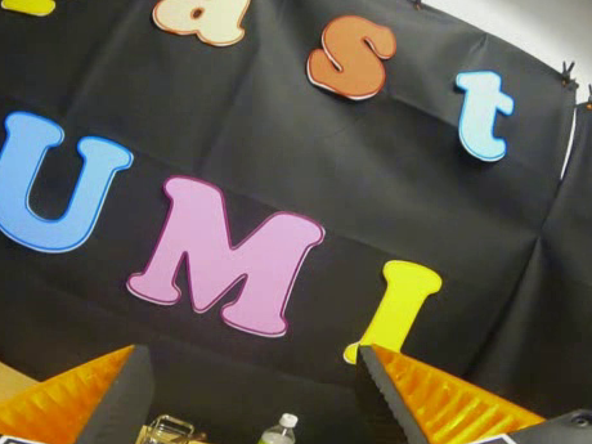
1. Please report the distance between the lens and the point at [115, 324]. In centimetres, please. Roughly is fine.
79 cm
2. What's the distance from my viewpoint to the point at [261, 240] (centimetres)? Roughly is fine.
85 cm
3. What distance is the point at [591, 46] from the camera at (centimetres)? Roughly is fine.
152 cm
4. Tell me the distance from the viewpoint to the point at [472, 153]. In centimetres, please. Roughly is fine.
90 cm
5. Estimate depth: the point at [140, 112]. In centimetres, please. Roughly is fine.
82 cm
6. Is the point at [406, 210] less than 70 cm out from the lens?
No
